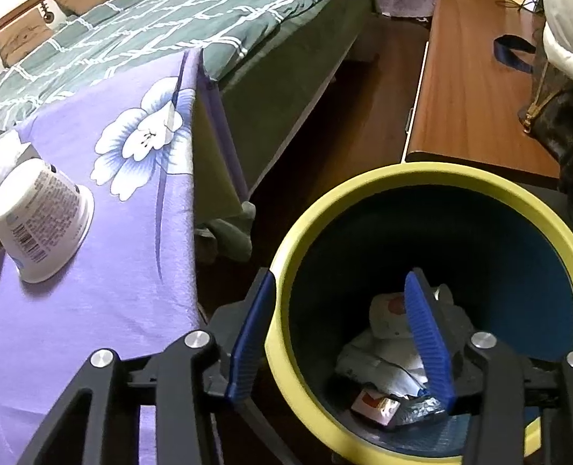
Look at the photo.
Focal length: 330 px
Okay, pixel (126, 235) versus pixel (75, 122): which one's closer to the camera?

Of pixel (126, 235) and pixel (75, 122), the camera is closer to pixel (126, 235).

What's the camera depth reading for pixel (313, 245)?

The distance from the camera to pixel (313, 245) is 24.0 cm.

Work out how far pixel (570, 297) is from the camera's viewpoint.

The estimated depth of pixel (570, 297) from the camera is 17.1 cm.

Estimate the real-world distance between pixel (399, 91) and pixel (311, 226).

Going straight from pixel (399, 91) to pixel (311, 226) covers 161.5 cm.

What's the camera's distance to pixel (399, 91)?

Pixel (399, 91) has a depth from the camera of 155.4 cm.

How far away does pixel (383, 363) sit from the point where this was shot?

The estimated depth of pixel (383, 363) from the camera is 34.1 cm.

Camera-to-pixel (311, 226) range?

From the viewpoint of this photo, pixel (311, 226) is 23.5 cm away.

